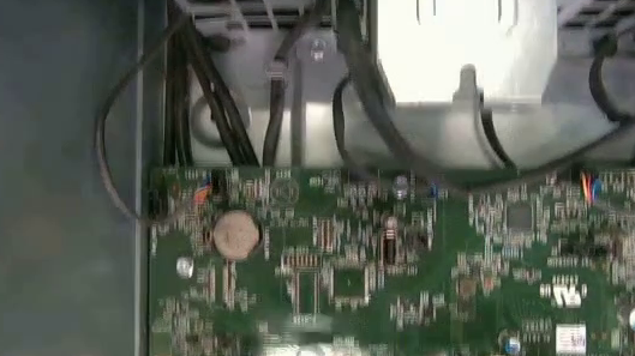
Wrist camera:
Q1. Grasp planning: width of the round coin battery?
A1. I'd estimate 20 mm.

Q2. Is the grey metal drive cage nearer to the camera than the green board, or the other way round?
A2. The closer one is the grey metal drive cage.

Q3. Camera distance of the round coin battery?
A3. Around 204 mm.

